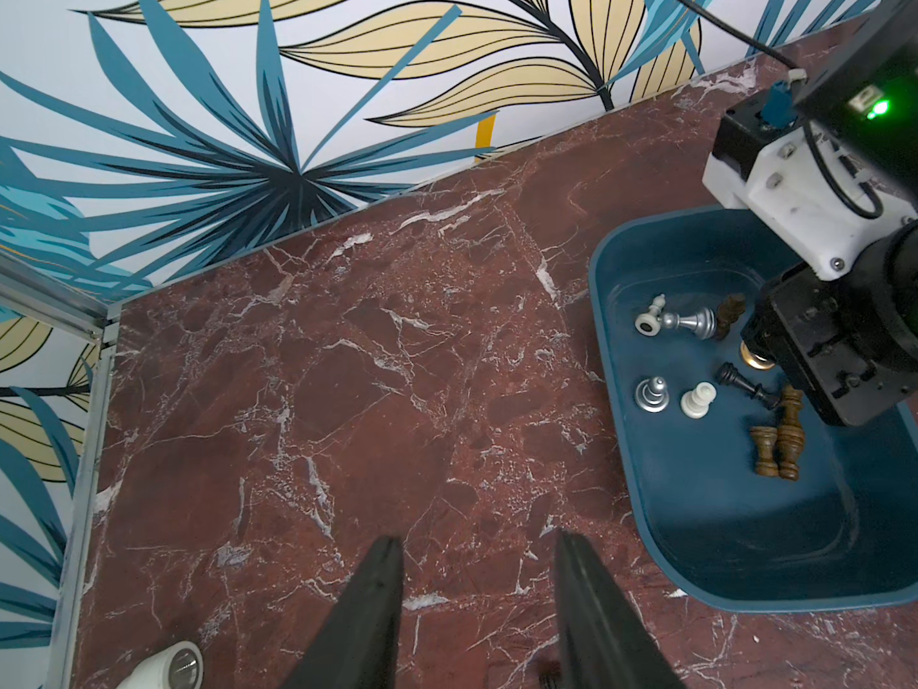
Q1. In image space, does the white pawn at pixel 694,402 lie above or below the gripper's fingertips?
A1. above

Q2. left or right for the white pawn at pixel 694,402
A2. right

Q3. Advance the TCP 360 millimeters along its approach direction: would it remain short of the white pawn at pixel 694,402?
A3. no

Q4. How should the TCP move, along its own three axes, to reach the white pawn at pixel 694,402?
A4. 165 millimeters right, then 123 millimeters down, then 200 millimeters forward

